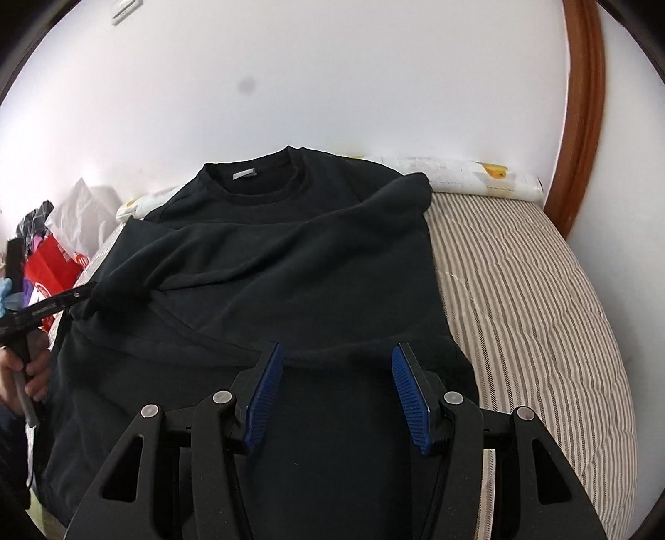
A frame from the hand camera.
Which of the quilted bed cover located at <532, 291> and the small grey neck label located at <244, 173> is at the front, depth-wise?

quilted bed cover

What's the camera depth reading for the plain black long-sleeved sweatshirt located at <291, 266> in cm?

24.5

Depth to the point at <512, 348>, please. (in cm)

18.9

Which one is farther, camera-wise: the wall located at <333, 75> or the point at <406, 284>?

wall located at <333, 75>

